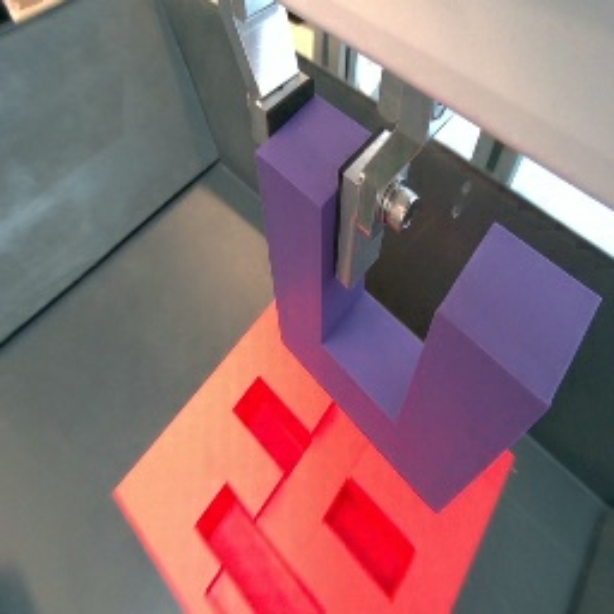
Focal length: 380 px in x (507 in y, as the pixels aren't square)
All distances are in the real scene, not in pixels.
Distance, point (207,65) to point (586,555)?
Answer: Roughly 56.0 centimeters
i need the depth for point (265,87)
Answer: Roughly 13.0 centimeters
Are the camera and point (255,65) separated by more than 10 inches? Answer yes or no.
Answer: No
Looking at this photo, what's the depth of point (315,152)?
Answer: Roughly 13.0 centimeters
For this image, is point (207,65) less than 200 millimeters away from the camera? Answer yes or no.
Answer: No
